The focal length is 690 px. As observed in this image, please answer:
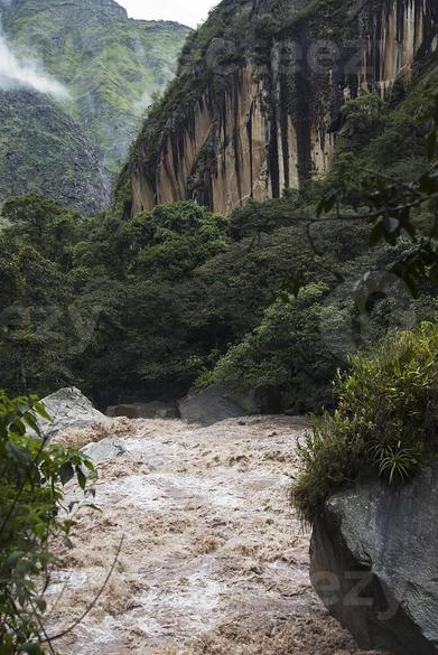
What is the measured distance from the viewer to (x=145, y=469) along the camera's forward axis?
10.7 m

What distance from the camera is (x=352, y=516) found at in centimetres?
506

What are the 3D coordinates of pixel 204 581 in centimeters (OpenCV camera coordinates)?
(-14, 244, 665)

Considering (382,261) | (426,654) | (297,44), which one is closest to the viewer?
(426,654)

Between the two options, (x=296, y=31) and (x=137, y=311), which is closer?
(x=137, y=311)

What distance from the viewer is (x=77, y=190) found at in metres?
70.9

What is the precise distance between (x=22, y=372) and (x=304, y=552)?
1260cm

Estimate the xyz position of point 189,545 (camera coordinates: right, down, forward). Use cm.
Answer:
(-31, 239, 758)

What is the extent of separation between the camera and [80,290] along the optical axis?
75.2 feet

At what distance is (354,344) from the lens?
1406cm

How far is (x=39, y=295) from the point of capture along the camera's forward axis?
17886 millimetres

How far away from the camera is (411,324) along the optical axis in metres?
13.0

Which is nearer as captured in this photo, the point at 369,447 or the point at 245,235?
the point at 369,447

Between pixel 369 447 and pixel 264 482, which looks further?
pixel 264 482

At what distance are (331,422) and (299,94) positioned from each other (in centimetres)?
2695

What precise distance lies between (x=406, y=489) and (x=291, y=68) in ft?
93.6

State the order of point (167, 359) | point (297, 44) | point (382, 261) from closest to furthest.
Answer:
point (382, 261) → point (167, 359) → point (297, 44)

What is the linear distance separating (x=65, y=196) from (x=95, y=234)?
41.1 meters

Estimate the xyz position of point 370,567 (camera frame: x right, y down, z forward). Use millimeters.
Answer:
(1081, 1713, 4859)

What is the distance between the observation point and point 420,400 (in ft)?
17.3

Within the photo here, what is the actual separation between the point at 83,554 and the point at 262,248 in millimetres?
13722

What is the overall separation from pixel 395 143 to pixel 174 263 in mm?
8848

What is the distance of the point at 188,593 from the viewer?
6406 millimetres
